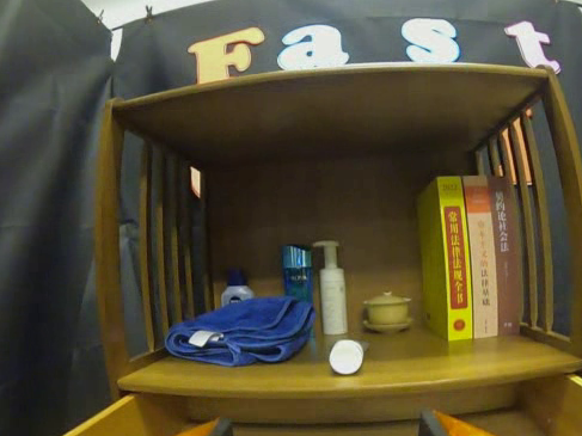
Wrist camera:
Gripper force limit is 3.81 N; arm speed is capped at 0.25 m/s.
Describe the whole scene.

A brown wooden shelf unit with slatted sides stands in front of dark sheeting, with large cut-out letters above it. A blue cloth, bottles and a white cylindrical item sit on the left and middle of the shelf, with a lidded cup and three upright books toward the right. Parts of the gripper show at the bottom edge.

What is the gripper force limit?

3.81 N

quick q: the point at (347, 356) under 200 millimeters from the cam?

No

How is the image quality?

The image is a little soft and grainy, with the shelf's inside back in shadow.

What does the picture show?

A wooden shelf holds a folded blue cloth, several bottles, a small lidded cup and a few thick books.

